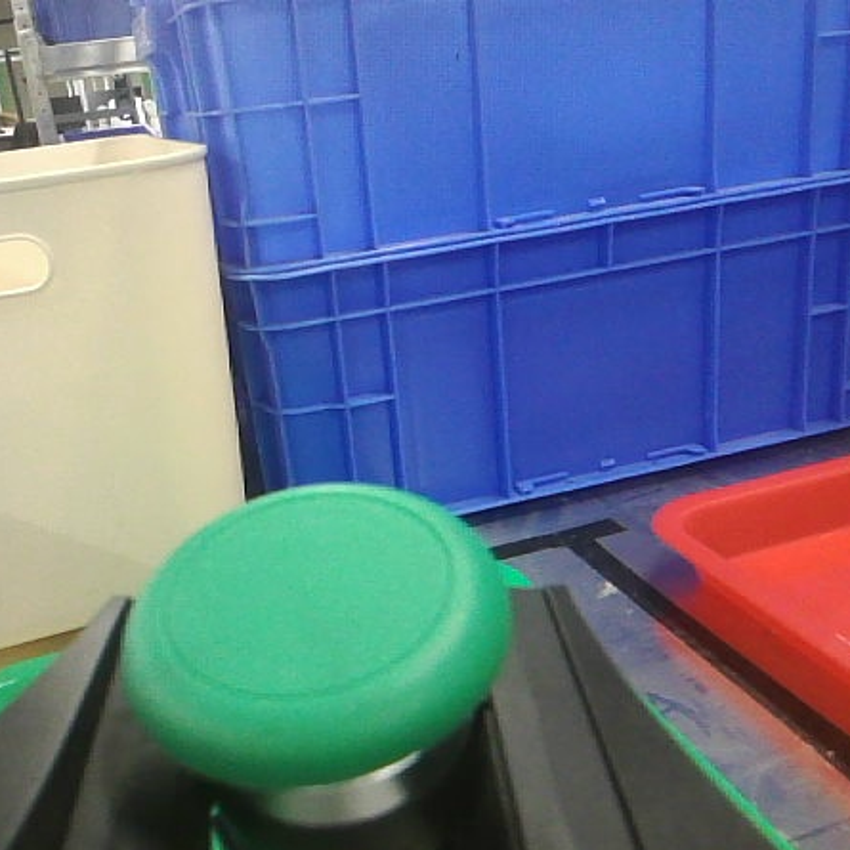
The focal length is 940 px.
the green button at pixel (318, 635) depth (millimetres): 85
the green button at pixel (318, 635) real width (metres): 0.04
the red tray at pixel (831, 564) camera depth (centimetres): 47
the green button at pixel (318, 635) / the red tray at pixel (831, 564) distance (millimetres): 455
